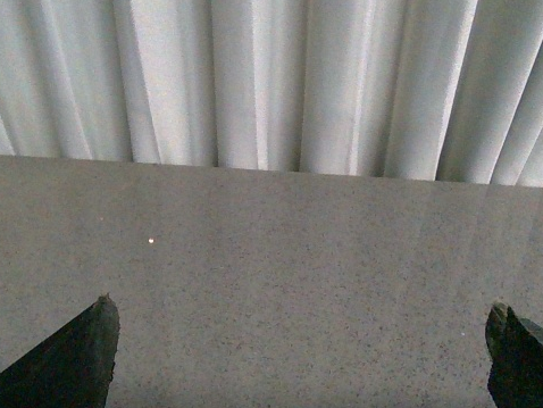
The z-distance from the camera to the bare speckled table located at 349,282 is 0.48 m.
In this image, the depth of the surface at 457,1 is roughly 0.55 m.
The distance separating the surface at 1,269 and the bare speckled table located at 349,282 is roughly 0.38 m.
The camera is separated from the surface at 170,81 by 0.65 m.
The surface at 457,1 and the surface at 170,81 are 0.38 m apart.
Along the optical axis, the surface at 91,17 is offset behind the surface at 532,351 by 0.53 m.
